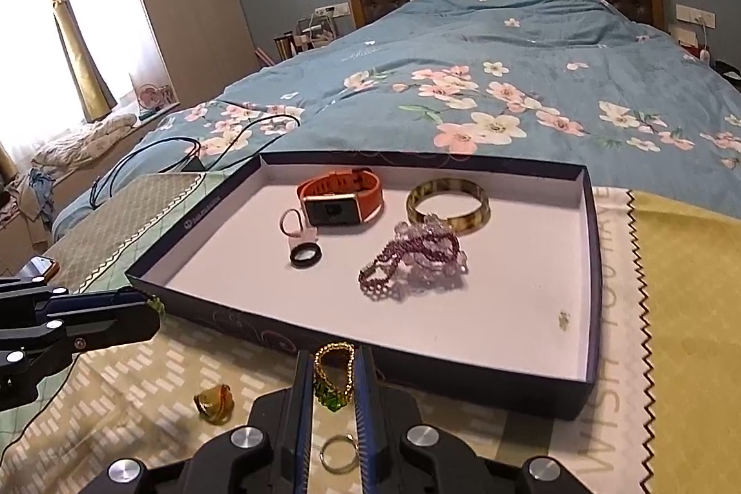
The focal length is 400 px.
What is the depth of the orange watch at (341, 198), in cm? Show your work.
Real size ~ 6.1 cm
Edges: (301, 204), (381, 193)
Size in the image = sqrt((381 - 301)**2 + (204 - 193)**2) = 81 px
Depth = focal length * real size / size in the image = 400 * 6.1 / 81 = 30.1 cm
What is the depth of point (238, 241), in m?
0.322
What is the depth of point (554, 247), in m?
0.231
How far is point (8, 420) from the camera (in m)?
0.212
